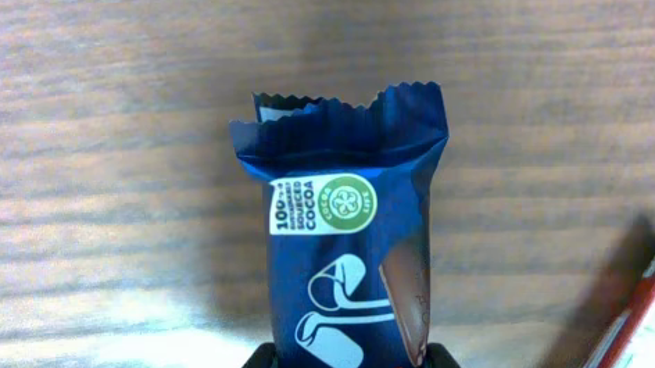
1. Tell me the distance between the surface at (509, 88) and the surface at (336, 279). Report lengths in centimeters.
9.2 cm
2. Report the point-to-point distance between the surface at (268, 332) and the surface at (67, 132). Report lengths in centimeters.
8.1 cm
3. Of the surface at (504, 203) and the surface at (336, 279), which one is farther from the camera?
the surface at (504, 203)
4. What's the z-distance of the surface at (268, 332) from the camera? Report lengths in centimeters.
13.2 cm
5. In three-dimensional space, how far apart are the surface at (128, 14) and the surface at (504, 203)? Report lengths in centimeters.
12.3 cm
